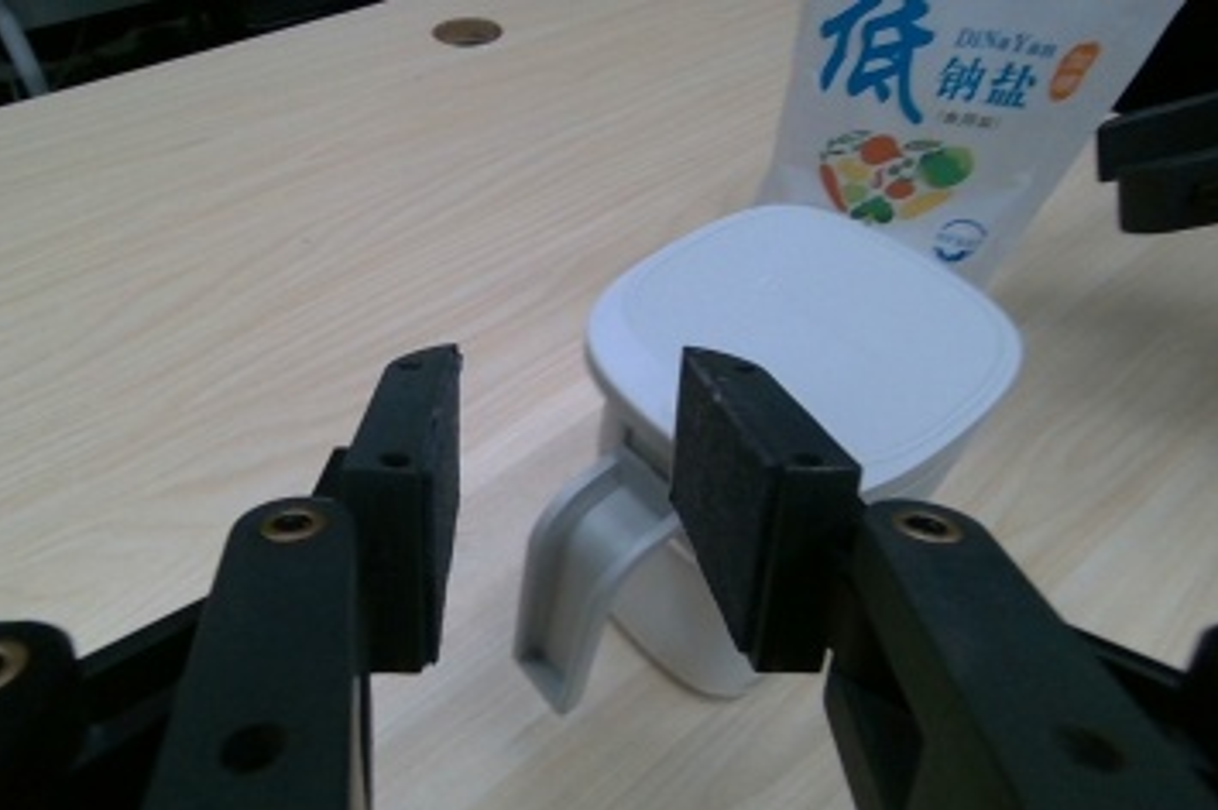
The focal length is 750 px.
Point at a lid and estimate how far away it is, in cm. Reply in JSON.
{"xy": [787, 286], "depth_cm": 16.8}
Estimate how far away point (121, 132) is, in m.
0.432
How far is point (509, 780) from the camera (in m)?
0.207
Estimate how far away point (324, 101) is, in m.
0.457
